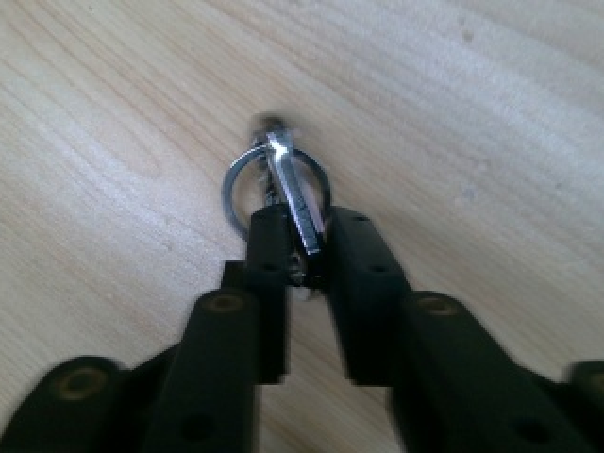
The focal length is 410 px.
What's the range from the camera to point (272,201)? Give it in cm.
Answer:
10.3 centimetres.
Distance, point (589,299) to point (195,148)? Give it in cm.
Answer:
11.5 centimetres.
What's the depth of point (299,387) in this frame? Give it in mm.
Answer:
121 millimetres.
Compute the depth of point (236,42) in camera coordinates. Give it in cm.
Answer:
11.3 centimetres.
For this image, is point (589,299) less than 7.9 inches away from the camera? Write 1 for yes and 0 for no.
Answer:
1
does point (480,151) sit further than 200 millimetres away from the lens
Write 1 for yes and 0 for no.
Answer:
0
